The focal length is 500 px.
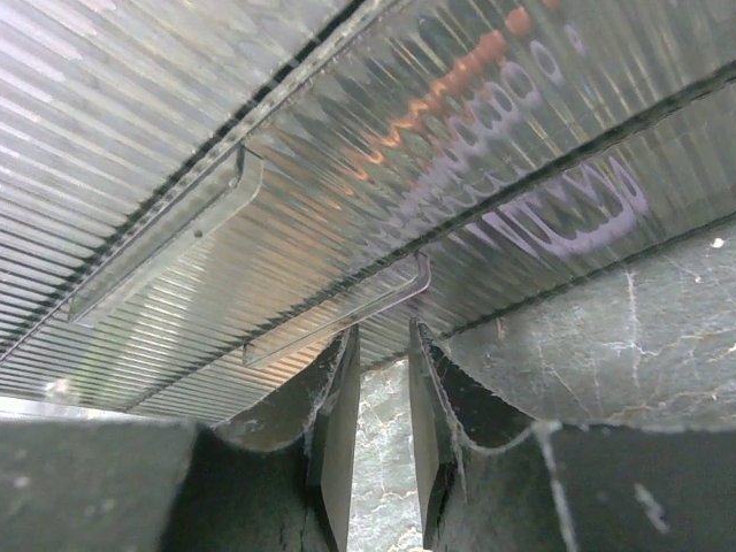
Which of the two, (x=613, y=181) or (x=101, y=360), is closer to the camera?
(x=613, y=181)

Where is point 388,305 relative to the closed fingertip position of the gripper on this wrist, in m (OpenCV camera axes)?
(0.001, -0.009, -0.006)

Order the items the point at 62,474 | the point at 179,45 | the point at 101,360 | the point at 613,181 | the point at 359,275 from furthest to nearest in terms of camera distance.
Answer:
the point at 101,360 > the point at 359,275 > the point at 613,181 > the point at 179,45 > the point at 62,474

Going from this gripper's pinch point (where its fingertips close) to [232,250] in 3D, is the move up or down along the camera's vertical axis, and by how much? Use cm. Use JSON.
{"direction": "up", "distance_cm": 2.3}

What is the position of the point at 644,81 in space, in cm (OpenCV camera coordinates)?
(5.2, -3.7, 9.1)

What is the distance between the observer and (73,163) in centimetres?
9.5

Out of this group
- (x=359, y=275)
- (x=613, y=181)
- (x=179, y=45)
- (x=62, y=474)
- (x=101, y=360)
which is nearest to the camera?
(x=62, y=474)

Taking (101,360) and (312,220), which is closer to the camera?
(312,220)

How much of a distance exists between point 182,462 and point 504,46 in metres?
0.08

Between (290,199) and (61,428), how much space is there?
0.08 metres

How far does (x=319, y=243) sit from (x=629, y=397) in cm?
9.0

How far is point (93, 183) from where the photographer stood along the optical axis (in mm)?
100

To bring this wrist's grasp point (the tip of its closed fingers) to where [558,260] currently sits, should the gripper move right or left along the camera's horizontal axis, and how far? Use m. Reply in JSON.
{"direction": "right", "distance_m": 0.049}

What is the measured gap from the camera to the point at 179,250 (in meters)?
0.11

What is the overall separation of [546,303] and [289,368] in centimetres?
9.1

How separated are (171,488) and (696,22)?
0.10m

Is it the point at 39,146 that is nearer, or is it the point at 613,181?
the point at 39,146

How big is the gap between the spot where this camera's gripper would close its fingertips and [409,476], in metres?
0.05

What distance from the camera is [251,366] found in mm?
171

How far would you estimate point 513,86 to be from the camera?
0.295ft

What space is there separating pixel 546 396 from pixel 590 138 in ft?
0.25

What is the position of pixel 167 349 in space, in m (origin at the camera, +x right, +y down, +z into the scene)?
(-0.062, 0.023, 0.157)

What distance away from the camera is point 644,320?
5.16 inches

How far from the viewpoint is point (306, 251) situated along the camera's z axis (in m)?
0.12

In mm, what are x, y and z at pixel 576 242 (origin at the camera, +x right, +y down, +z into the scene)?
(56, -9, 131)

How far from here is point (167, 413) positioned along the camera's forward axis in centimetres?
20.1

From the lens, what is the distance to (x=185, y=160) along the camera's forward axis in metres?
0.10
